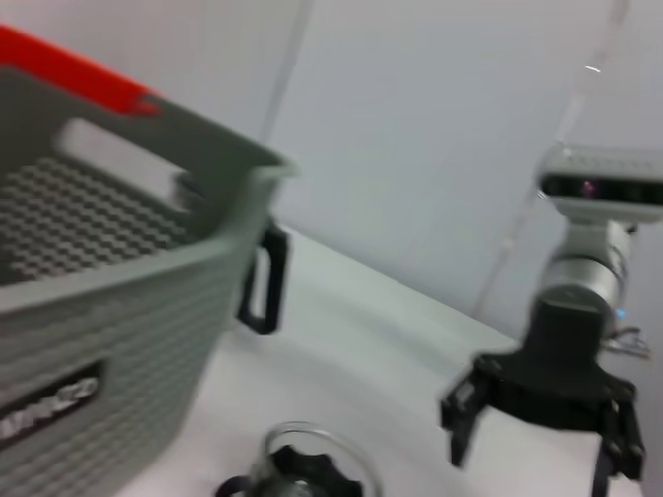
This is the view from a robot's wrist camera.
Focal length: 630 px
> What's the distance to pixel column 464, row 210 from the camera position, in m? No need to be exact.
Depth: 0.88 m.
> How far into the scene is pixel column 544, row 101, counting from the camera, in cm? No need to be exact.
The depth is 82 cm.
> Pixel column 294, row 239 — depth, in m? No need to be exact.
It's roughly 0.91 m from the lens.
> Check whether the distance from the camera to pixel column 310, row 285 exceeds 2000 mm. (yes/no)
No.
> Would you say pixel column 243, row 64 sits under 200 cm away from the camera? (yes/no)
Yes.
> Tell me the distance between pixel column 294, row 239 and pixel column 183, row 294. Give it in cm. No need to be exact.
About 62 cm.
